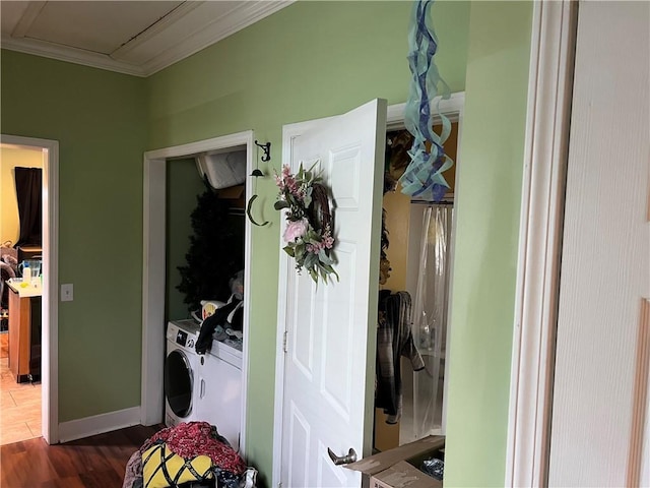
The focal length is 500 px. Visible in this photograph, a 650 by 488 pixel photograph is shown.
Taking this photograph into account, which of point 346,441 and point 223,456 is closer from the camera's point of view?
point 346,441

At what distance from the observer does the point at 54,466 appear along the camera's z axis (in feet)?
10.0

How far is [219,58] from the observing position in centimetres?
268

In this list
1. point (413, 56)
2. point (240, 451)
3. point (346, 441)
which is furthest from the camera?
point (240, 451)

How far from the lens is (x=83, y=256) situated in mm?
3361

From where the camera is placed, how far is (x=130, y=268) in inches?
141

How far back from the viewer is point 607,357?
0.69m

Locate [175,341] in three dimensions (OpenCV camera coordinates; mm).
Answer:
(-1036, 671, 3439)

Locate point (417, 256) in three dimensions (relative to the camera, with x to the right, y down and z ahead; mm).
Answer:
(587, 80, 3141)

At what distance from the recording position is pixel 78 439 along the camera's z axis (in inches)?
134

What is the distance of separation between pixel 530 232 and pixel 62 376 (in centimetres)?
343

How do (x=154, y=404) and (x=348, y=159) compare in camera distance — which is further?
(x=154, y=404)

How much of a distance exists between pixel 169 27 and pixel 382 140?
1.85m

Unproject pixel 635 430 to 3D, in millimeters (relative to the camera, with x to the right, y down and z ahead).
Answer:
(417, 250, 668)

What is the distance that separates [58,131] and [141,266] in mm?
1055

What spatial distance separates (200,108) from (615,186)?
257 centimetres

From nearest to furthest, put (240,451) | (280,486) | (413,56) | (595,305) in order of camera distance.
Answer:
(595,305) < (413,56) < (280,486) < (240,451)

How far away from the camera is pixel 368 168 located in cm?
139

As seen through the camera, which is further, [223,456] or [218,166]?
[218,166]

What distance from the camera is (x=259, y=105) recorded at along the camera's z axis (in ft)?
7.82

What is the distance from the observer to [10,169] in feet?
22.8

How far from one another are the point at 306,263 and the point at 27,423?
3.08 meters

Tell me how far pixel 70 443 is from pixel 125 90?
2.41m
